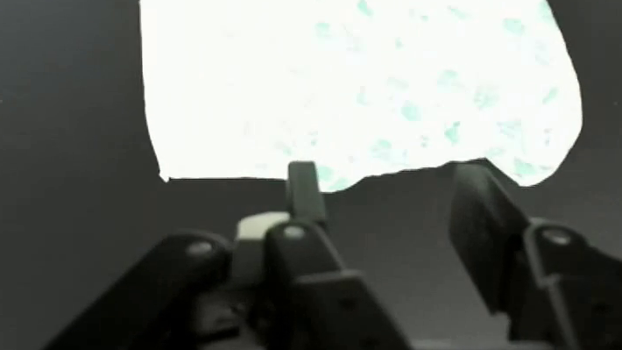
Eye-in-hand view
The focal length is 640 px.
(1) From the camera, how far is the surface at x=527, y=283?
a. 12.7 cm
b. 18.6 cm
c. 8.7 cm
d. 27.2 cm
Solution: a
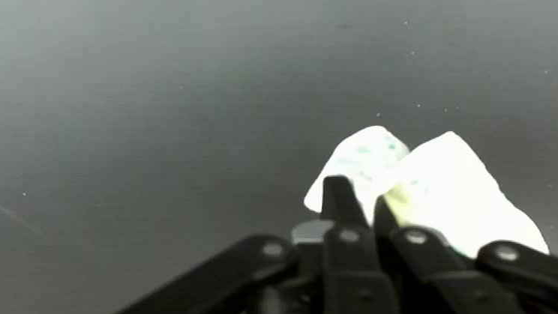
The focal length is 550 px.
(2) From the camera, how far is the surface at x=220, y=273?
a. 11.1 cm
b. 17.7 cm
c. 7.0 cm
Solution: a
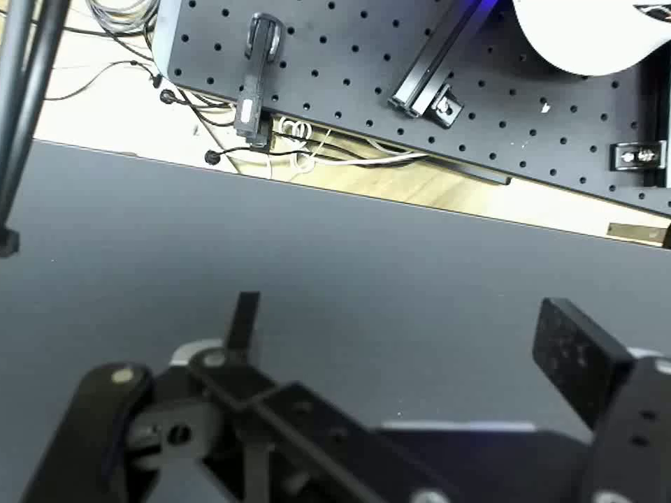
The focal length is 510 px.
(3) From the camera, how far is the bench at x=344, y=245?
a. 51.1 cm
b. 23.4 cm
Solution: a
